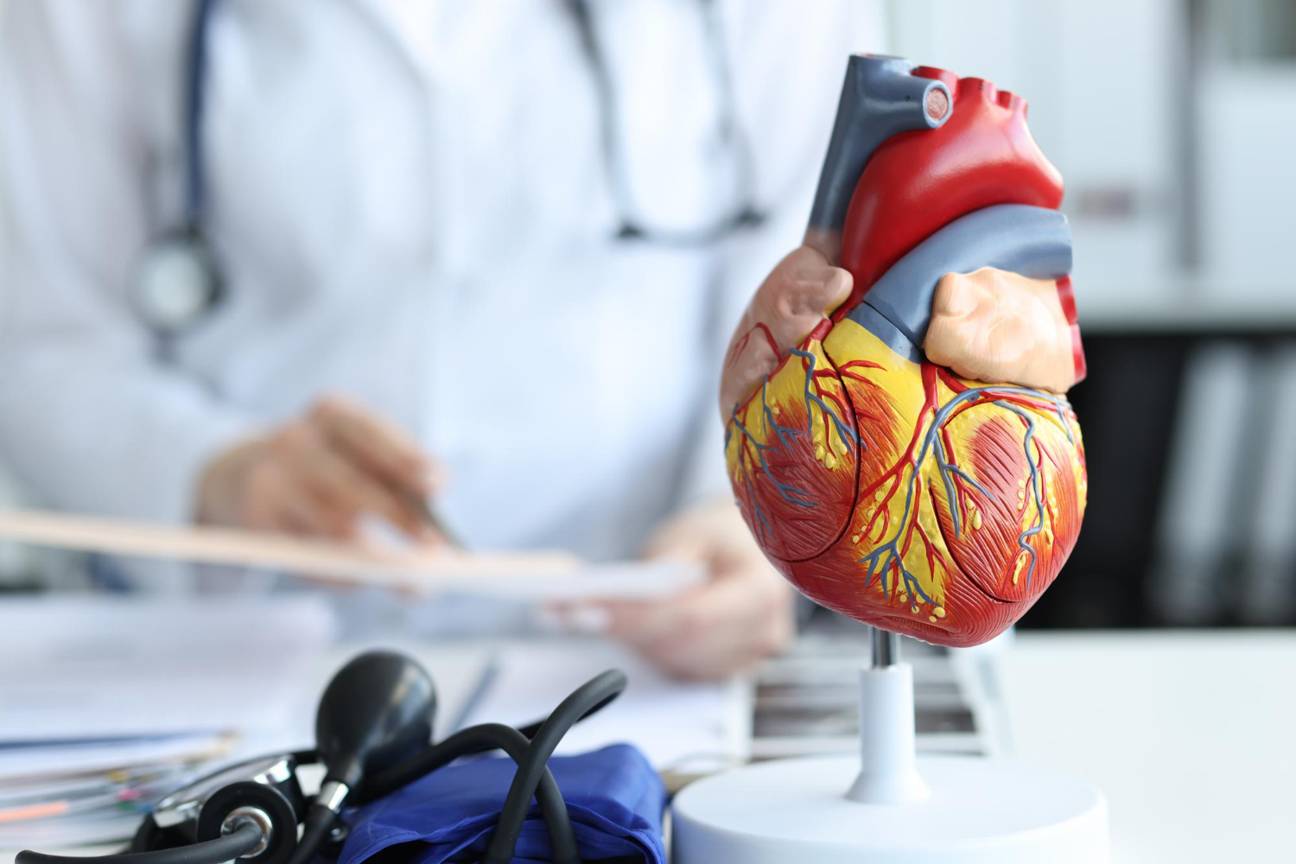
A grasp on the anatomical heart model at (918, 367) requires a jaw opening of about 3.6 inches.
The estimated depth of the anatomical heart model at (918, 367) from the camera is 17.9 inches.
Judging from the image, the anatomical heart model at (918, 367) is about 5.8 inches long.
